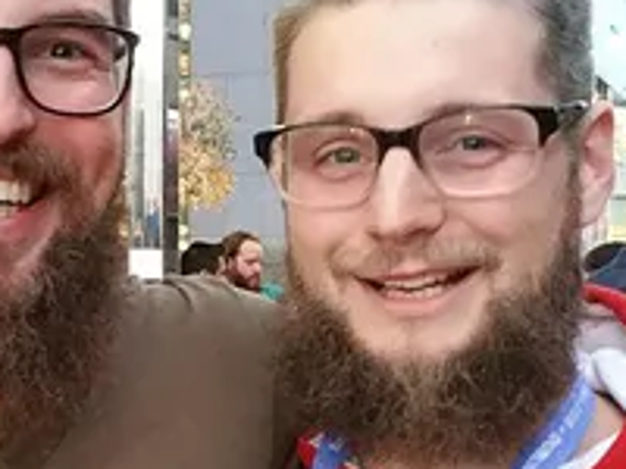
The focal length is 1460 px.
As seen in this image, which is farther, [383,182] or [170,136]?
[170,136]

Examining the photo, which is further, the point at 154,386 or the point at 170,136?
the point at 170,136

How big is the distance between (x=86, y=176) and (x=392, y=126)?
36 cm

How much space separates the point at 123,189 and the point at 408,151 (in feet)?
1.37

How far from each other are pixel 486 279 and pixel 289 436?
33 cm

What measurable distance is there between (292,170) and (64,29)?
0.96 feet

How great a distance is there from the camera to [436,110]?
4.99ft

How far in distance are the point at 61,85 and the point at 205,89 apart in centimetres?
2338

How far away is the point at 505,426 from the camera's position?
4.98ft

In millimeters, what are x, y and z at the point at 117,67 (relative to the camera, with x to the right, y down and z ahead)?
(-223, -191, 1658)

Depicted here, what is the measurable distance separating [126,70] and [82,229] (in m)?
0.19

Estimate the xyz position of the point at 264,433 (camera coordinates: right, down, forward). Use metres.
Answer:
(-0.06, 0.23, 1.71)

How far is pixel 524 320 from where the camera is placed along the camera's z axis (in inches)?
60.2

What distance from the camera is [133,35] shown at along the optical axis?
1.68 metres

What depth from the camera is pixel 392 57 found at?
1536 millimetres

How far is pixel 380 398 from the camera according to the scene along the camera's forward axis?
1.52 metres

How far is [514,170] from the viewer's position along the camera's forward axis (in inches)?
60.5

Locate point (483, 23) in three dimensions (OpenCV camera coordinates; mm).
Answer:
(172, -217, 1550)

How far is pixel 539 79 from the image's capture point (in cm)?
158

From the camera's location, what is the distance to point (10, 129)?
1.53m
